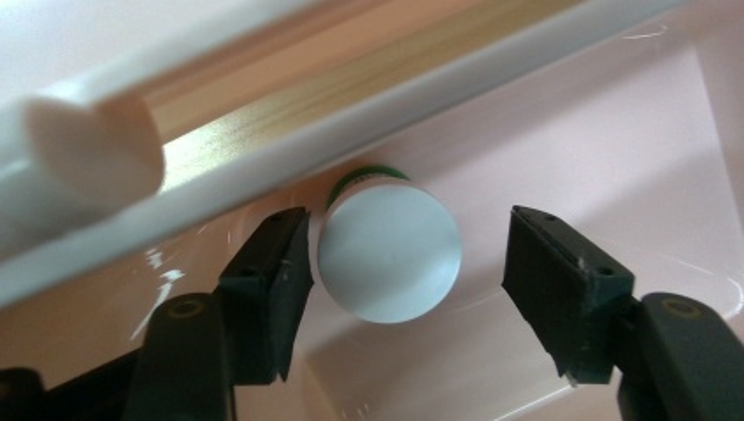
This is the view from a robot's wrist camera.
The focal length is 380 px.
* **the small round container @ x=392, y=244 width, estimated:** 0.034 metres
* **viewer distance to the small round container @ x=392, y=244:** 0.088 metres
